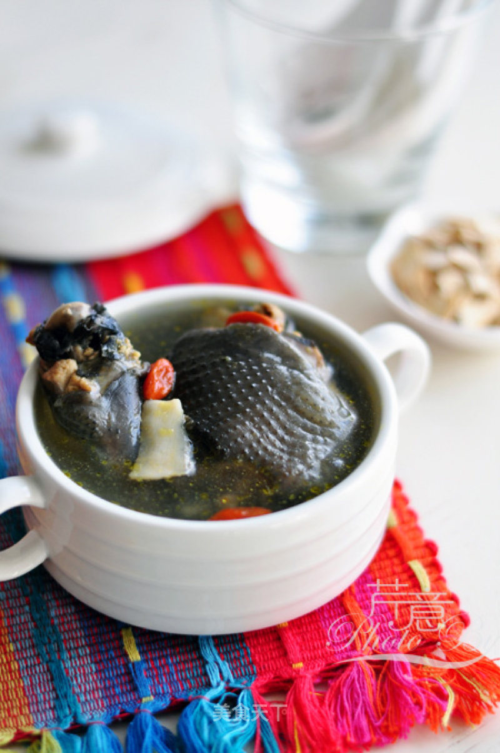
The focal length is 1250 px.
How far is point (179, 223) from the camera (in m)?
0.540
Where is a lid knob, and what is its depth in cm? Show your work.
Position in the image: (67, 133)
Opposite edges: (32, 139), (98, 129)
Size in pixels = sqrt((98 - 32)^2 + (139 - 129)^2) = 67 px
Actual size: about 2.9 cm
Depth = focal length * actual size / size in pixels = 1250 * 2.9 / 67 = 54.1 cm
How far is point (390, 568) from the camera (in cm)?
38.6
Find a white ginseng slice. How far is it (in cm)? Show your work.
Position in the image: (162, 443)
Opposite edges: (161, 477), (165, 400)
Size in pixels = sqrt((165 - 161)^2 + (477 - 400)^2) = 77 px
Actual size: about 2.2 cm
Depth = focal length * actual size / size in pixels = 1250 * 2.2 / 77 = 35.7 cm
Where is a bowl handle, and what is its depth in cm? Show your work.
Position in the image: (407, 359)
Opposite edges: (385, 324), (419, 393)
Size in pixels = sqrt((419 - 385)^2 + (393 - 324)^2) = 77 px
Actual size: about 2.6 cm
Depth = focal length * actual size / size in pixels = 1250 * 2.6 / 77 = 42.2 cm
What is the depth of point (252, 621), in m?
0.353
